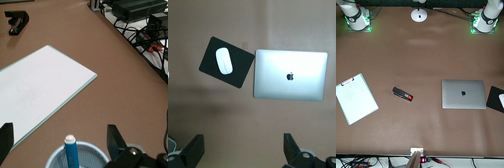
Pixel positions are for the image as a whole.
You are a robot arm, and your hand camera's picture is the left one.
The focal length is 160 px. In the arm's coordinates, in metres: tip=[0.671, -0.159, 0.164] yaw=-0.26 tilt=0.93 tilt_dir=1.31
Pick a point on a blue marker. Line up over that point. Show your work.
Blue marker: pixel (71, 152)
Where the gripper would land: (64, 155)
Gap right in the image ~ 0.010 m
Gap up in the image ~ -0.003 m
Image right, in the arm's axes = (cos(yaw), sin(yaw)) = (cos(-0.26), sin(-0.26)) = (0.966, -0.257)
Image up, in the arm's axes = (-sin(yaw), cos(yaw)) = (0.257, 0.966)
Move = gap right * image right + gap up * image up = 0.010 * (0.966, -0.257) + (-0.003) * (0.257, 0.966) = (0.009, -0.005) m
Target = tip + move = (0.671, -0.159) + (0.009, -0.005) = (0.680, -0.164) m
Distance to move = sqrt(0.009**2 + (-0.005)**2) = 0.010 m
Lined up before moving (within 0.02 m)? 0.010 < 0.02, so yes
